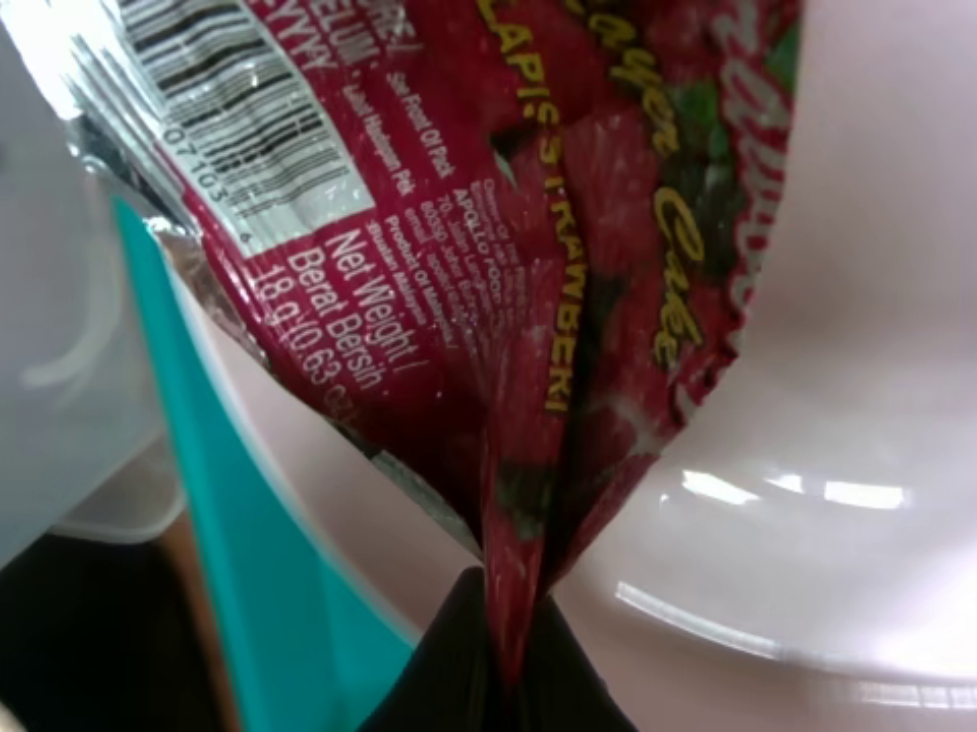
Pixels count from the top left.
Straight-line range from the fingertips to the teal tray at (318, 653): 7.0 cm.
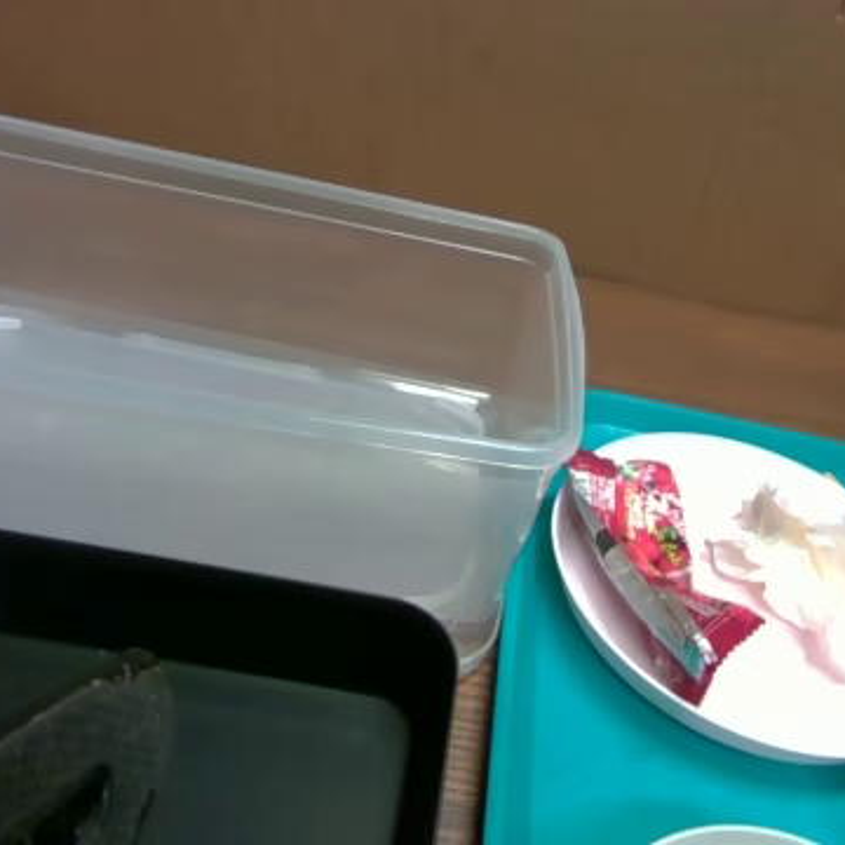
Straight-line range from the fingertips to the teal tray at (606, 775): 19.0 cm.
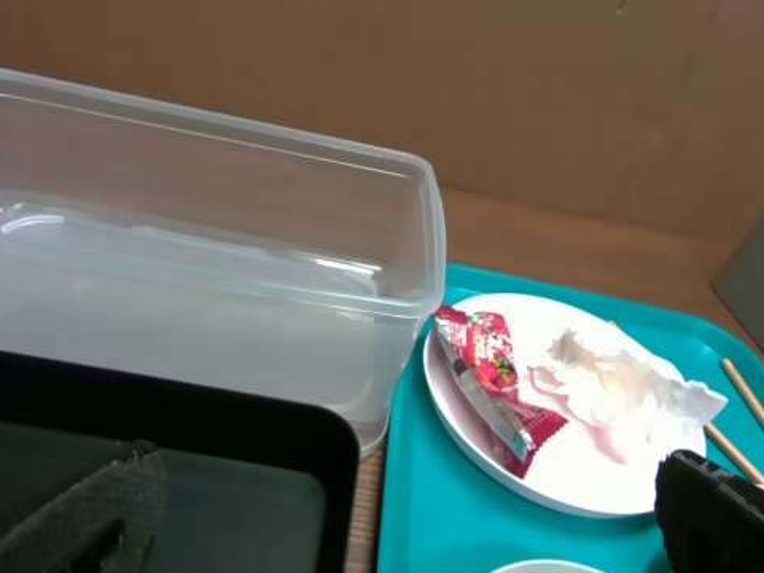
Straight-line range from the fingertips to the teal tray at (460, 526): 19.0 cm.
